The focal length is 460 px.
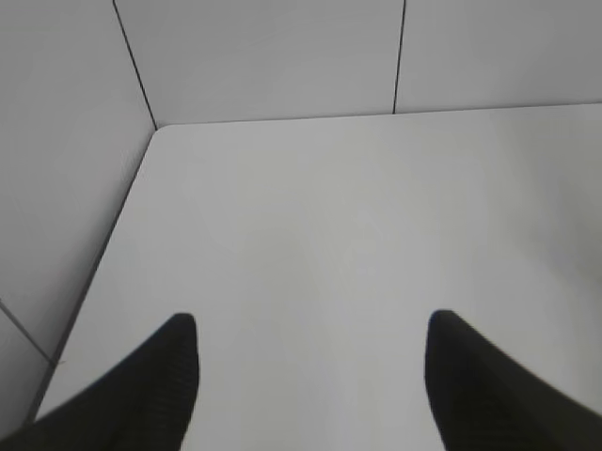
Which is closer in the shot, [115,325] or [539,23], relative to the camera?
[115,325]

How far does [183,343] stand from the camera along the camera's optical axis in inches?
4.10

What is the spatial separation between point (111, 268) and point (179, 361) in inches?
20.03

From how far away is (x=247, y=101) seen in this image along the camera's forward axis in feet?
2.453

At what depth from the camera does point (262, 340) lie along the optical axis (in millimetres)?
484

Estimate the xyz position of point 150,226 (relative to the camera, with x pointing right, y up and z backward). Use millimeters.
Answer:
(-197, -22, -608)

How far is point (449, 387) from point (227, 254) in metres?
0.482

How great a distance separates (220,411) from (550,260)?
392 millimetres

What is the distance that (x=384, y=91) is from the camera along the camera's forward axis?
72.9cm

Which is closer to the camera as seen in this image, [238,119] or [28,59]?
[28,59]

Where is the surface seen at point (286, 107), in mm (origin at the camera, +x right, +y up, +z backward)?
(-24, 167, -754)

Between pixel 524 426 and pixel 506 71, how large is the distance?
72.9cm

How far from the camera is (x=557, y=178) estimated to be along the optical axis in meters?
0.618

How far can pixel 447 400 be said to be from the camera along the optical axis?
0.330ft

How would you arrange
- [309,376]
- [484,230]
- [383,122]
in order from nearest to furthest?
[309,376] → [484,230] → [383,122]

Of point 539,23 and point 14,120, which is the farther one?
point 539,23

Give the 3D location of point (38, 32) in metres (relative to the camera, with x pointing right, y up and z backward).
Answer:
(-0.277, 0.187, -0.491)

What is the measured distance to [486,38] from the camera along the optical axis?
2.183 feet

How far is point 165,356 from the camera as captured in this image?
9.5 centimetres

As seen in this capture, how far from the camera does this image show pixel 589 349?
1.491 feet

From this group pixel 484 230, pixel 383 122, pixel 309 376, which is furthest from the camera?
pixel 383 122

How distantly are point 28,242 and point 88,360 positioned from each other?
13.6cm

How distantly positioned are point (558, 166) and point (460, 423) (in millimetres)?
634
